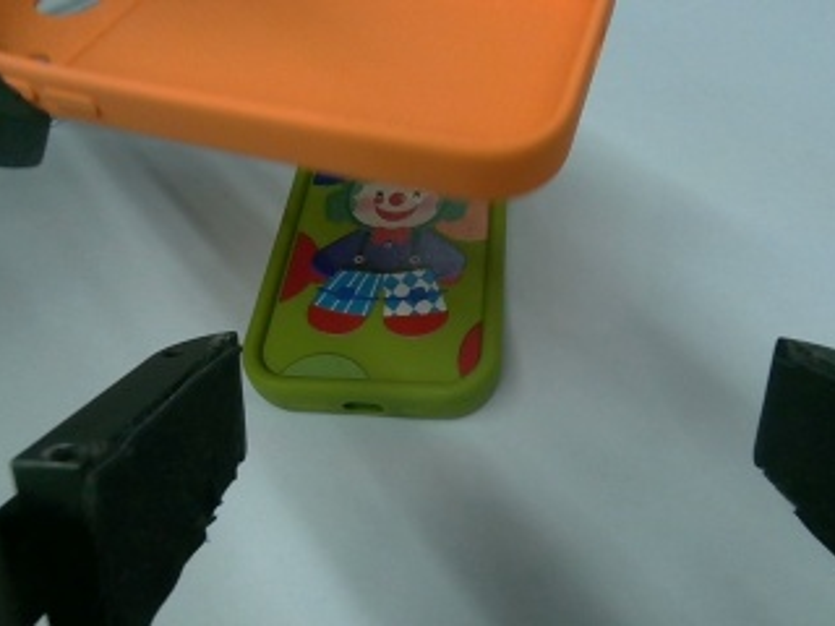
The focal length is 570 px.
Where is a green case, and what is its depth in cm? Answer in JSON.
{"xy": [371, 342], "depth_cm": 16.4}
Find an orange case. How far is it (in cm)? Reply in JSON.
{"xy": [413, 92], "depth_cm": 11.3}
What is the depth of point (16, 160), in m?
0.12
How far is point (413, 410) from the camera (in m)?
0.16
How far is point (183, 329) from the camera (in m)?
0.19
